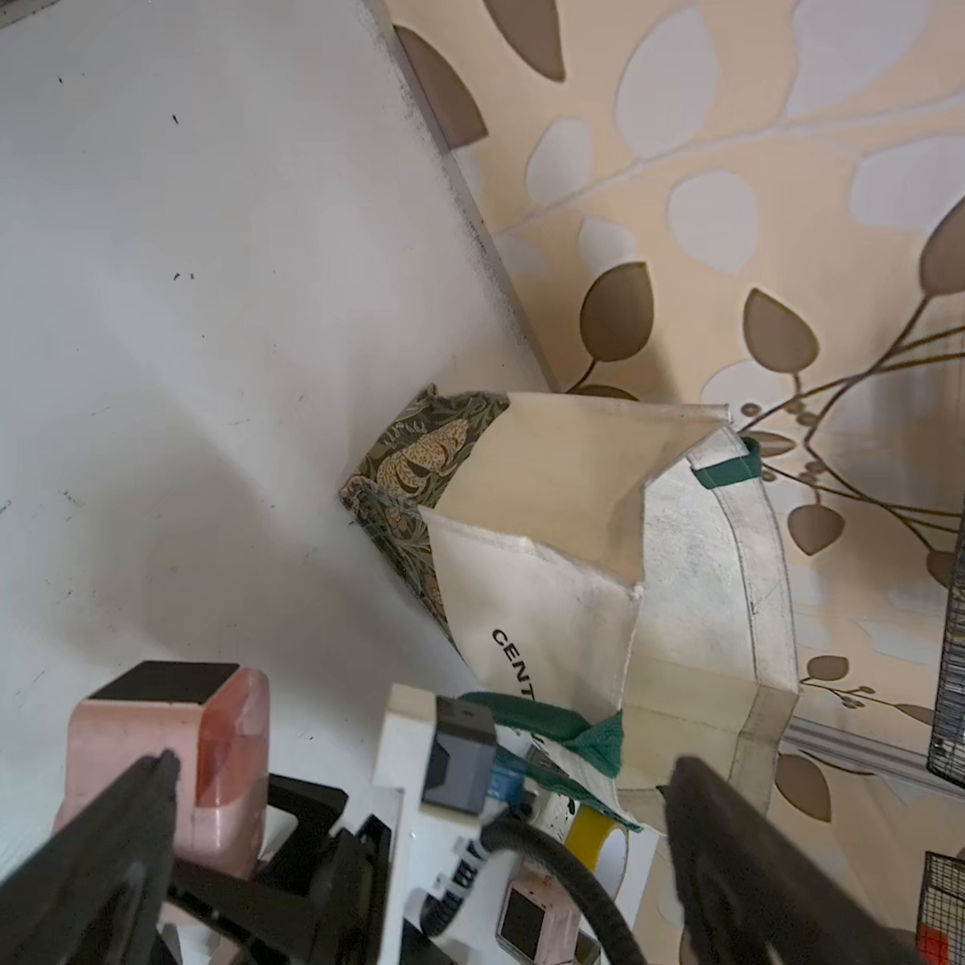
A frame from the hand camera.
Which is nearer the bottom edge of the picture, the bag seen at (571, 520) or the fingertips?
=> the fingertips
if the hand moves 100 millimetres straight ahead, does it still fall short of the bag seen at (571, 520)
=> yep
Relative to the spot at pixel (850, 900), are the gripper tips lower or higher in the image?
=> higher
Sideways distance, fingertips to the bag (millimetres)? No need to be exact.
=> 79 millimetres right
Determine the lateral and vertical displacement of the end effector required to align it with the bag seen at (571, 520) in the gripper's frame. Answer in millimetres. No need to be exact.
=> 79 millimetres right, 59 millimetres down
